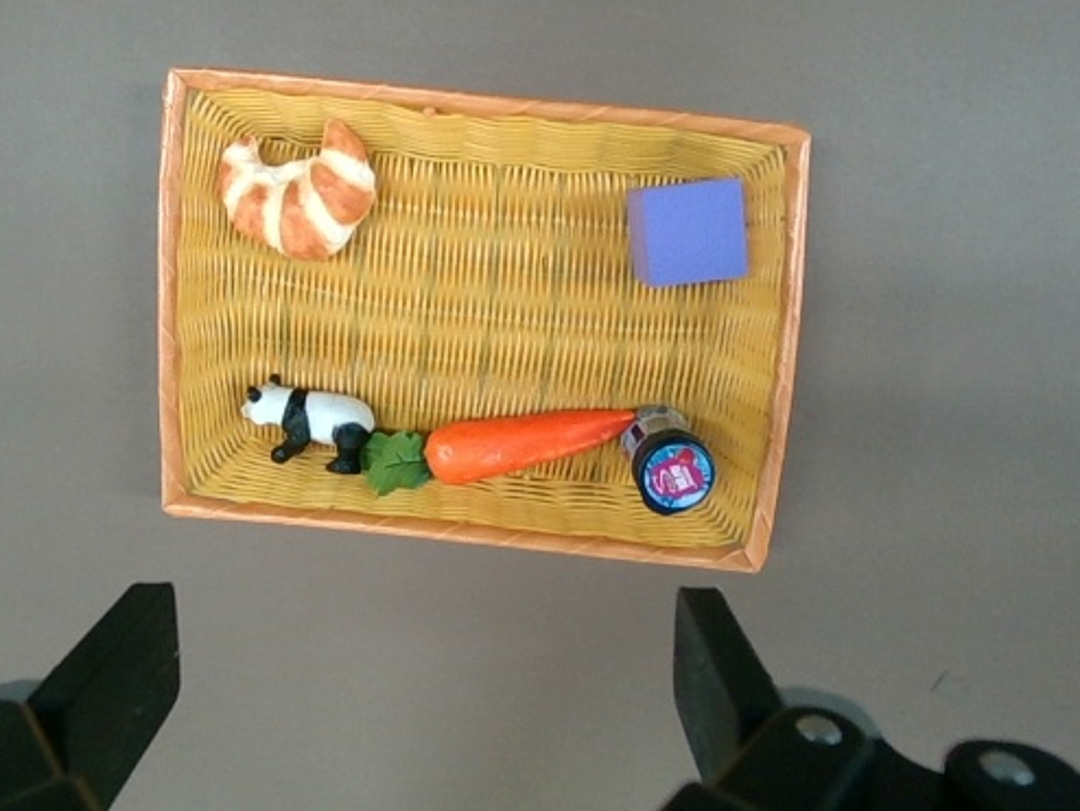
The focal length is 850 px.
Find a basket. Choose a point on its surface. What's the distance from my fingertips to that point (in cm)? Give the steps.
Where the fingertips would meet: at (426, 637), depth ≈ 16.4 cm
Basket: at (484, 296), depth ≈ 58.5 cm
Ahead = object depth - fingertip depth = 58.5 - 16.4 = 42.1 cm
Right of the fingertips ≈ 1.4 cm
Down from the fingertips ≈ -7.7 cm
Distance = √(ahead² + right² + down²) = √(42.1² + 1.4² + (-7.7)²) = 42.8 cm
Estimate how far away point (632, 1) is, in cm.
56.0
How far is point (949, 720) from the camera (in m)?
0.62
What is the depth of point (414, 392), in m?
0.59
